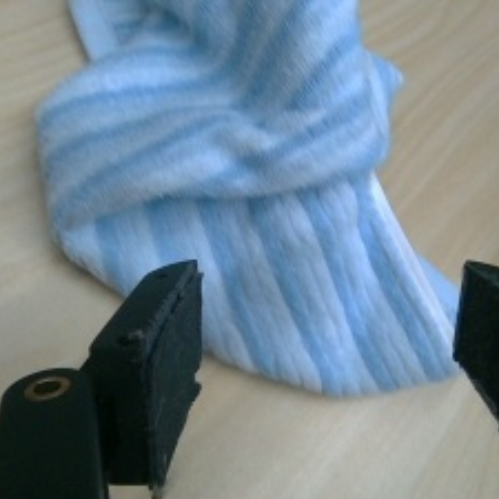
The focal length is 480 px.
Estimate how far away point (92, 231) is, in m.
0.163
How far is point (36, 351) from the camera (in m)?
0.157
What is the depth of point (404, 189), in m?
0.258
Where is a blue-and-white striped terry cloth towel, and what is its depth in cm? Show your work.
Location: (214, 129)
Edges: (47, 198), (384, 198)
Apparent size = 384 - 47 = 337 px
Physical size ~ 11.7 cm
Distance = focal length * physical size / apparent size = 480 * 11.7 / 337 = 16.7 cm
